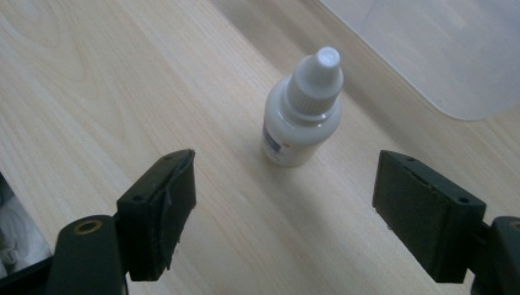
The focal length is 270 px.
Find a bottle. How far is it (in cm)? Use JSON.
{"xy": [303, 116], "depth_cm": 9.4}
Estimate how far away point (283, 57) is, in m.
0.169
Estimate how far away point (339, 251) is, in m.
0.142
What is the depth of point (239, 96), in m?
0.162
